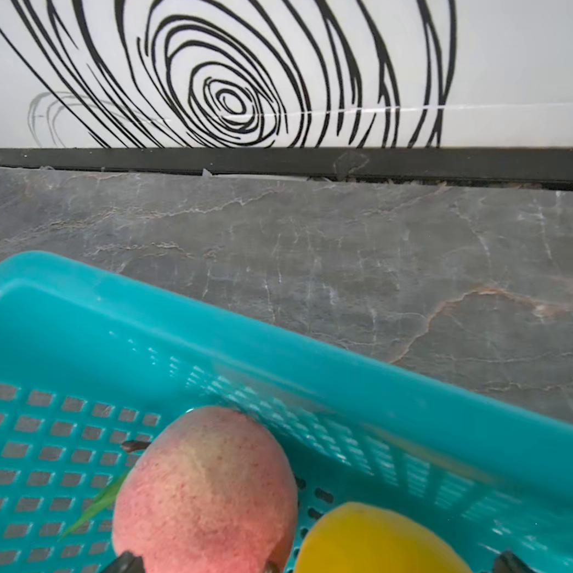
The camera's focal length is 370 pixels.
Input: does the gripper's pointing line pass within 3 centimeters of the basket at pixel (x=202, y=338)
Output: No.
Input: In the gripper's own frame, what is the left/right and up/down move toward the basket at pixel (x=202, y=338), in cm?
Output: 3.7 to the left, 3.9 up
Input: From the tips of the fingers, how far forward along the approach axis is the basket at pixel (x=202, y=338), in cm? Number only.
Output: 2.7
